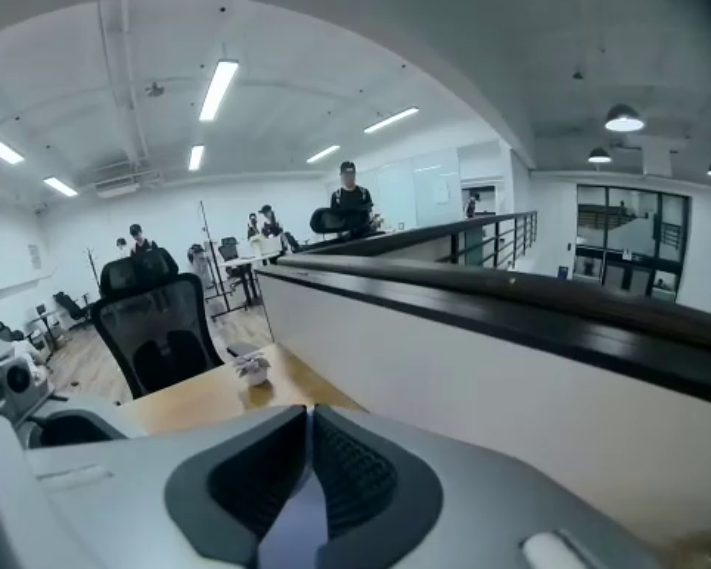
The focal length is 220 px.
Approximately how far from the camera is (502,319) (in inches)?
7.91

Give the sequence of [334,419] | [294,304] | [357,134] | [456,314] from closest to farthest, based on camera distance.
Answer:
[334,419], [456,314], [294,304], [357,134]

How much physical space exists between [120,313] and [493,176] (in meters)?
5.327

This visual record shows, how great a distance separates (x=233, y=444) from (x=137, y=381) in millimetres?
1107

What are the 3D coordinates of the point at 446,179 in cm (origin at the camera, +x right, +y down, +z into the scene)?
(187.2, -211.1, 427.8)

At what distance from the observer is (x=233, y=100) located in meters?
2.811

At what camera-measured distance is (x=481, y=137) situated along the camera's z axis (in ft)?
11.842

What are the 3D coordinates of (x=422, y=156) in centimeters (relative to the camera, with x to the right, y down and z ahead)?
(148.9, -269.1, 444.5)

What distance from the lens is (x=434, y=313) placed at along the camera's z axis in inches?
9.63

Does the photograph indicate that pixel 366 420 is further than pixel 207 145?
No

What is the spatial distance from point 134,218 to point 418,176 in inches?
250.77

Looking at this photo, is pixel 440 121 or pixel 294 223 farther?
pixel 294 223

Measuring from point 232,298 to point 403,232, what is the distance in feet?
11.895

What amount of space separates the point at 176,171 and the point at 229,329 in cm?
438.3

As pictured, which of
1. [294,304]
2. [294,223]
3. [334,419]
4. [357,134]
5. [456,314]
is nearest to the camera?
[334,419]

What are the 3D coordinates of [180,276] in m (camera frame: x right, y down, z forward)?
(-0.806, -0.048, 0.841)

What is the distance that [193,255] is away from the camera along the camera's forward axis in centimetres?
396.2

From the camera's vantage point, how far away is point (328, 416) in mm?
89

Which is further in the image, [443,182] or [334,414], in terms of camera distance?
[443,182]

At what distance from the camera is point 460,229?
156.4cm

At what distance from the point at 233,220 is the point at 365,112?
3.926 metres

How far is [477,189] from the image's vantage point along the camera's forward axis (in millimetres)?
4113

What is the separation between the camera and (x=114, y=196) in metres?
3.035
